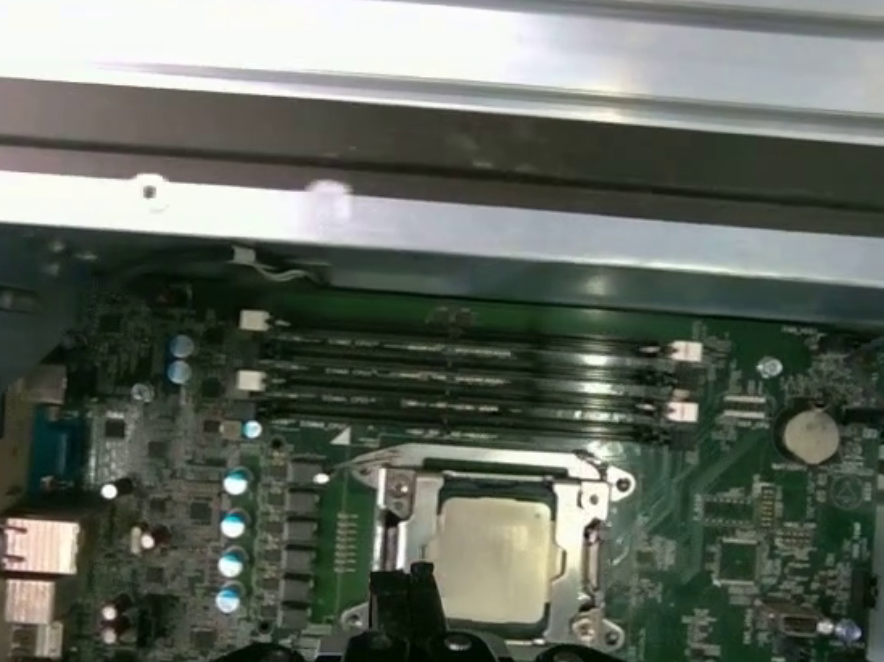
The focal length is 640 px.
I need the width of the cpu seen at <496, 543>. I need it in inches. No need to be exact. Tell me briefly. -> The estimated width of the cpu seen at <496, 543> is 2 inches.
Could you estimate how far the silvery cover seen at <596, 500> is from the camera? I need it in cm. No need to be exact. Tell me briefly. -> In camera coordinates, the silvery cover seen at <596, 500> has a depth of 23 centimeters.
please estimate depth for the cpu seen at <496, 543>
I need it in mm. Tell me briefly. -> The cpu seen at <496, 543> lies at roughly 222 millimeters from the camera.
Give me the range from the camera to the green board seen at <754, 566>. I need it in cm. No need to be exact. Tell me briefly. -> The camera is separated from the green board seen at <754, 566> by 23 centimeters.
